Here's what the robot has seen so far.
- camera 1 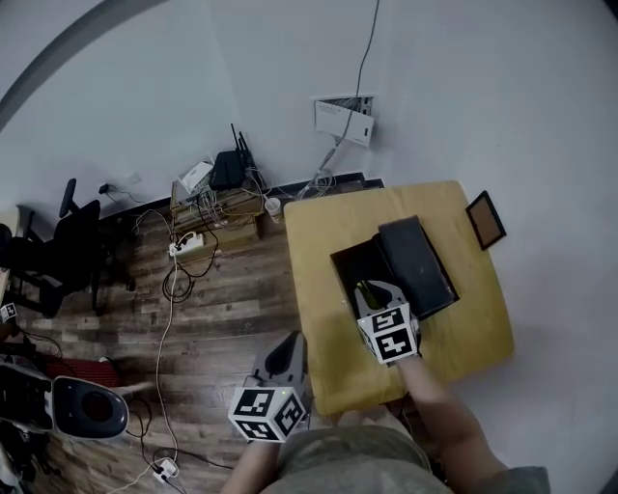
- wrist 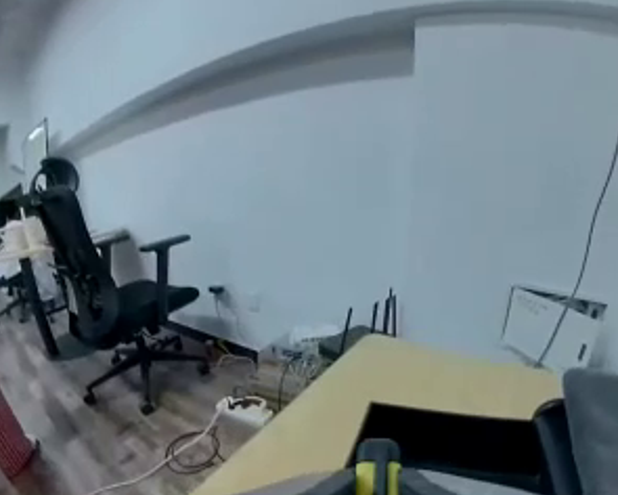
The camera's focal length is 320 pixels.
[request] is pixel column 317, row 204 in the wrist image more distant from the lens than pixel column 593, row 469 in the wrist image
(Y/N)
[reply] Y
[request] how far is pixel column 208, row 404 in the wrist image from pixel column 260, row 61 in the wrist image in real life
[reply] The distance from pixel column 260, row 61 in the wrist image to pixel column 208, row 404 in the wrist image is 1.50 m.
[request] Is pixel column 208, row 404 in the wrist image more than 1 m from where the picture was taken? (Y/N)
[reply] Y
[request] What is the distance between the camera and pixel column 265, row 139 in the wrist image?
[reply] The depth of pixel column 265, row 139 in the wrist image is 1.37 m.
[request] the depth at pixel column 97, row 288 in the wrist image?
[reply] From the lens, pixel column 97, row 288 in the wrist image is about 1.28 m away.
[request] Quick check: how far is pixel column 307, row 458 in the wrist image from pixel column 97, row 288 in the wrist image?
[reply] Going straight from pixel column 307, row 458 in the wrist image to pixel column 97, row 288 in the wrist image covers 1.39 m.
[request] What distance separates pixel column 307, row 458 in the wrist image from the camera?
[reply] From the lens, pixel column 307, row 458 in the wrist image is about 0.22 m away.
